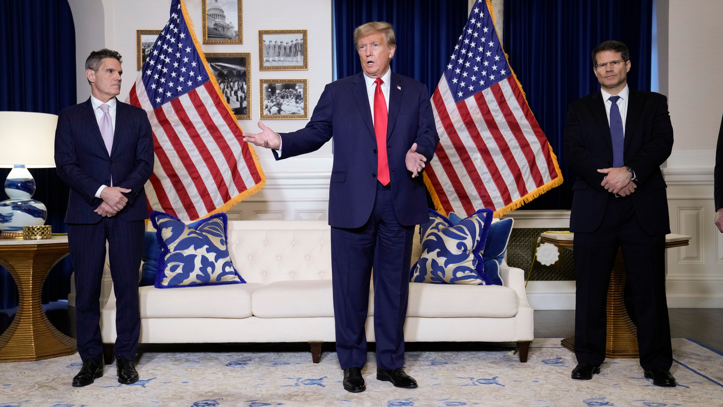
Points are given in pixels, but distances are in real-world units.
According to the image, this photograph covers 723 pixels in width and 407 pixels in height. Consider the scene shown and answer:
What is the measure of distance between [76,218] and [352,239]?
131 cm

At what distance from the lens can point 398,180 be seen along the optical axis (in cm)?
243

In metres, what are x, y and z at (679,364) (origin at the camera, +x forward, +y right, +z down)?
(2.81, 1.64, 0.83)

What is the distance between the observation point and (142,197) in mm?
2695

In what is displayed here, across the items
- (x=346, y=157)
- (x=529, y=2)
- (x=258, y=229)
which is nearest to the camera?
(x=346, y=157)

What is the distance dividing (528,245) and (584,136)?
2176 millimetres

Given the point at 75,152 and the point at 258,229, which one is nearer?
the point at 75,152

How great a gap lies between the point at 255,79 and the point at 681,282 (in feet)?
13.0

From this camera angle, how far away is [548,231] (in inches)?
154

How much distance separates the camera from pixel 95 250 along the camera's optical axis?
259 centimetres

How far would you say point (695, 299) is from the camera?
4.54 m

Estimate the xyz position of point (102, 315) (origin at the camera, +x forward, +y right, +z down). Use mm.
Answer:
(2893, -1370, 593)

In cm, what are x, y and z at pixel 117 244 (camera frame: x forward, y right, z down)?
(262, -117, 20)

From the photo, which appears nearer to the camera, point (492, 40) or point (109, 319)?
point (109, 319)

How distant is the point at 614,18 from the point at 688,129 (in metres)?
1.10

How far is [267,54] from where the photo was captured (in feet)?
15.1

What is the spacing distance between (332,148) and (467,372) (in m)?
2.46

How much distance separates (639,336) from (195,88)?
305 cm

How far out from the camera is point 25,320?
3090mm

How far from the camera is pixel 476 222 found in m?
3.20

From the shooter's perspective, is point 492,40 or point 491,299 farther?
point 492,40

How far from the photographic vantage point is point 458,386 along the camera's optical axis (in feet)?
8.18

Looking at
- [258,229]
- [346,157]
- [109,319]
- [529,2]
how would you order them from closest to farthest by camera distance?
1. [346,157]
2. [109,319]
3. [258,229]
4. [529,2]
